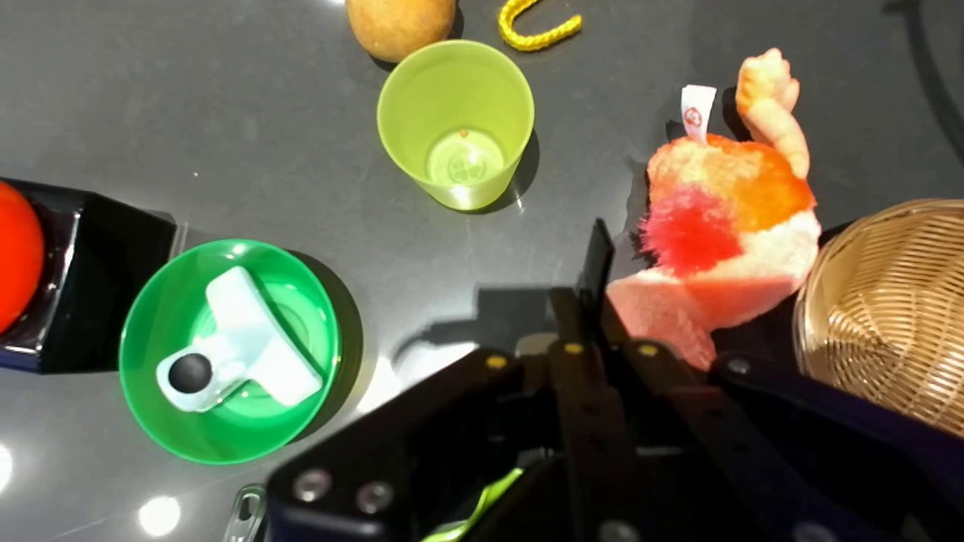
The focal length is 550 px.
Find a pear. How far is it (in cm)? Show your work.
Position in the image: (403, 23)
Opposite edges: (352, 31), (452, 31)
Apparent size = 452 − 352 = 100 px
Real size ≈ 6.1 cm
Distance = focal length × real size / apparent size = 550 × 6.1 / 100 = 33.5 cm
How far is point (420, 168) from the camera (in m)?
0.34
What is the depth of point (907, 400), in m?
0.31
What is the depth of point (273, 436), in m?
0.31
